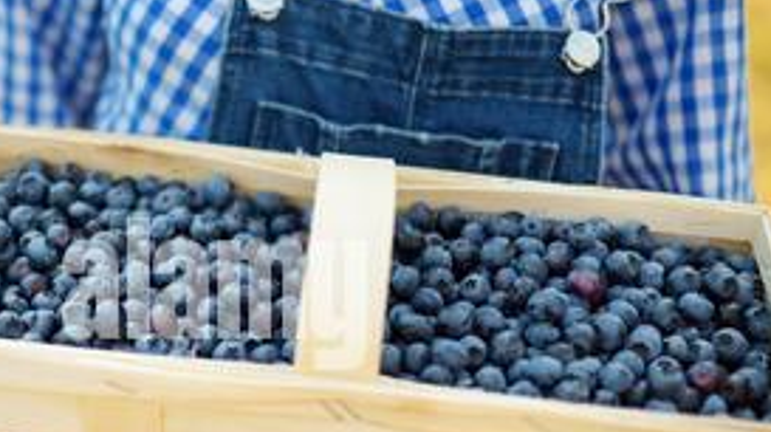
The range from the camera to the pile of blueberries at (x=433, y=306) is 86.1 centimetres.
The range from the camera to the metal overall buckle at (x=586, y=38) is 91.6 centimetres.
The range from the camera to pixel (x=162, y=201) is 90.8 centimetres.
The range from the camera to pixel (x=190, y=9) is 95.1 centimetres.
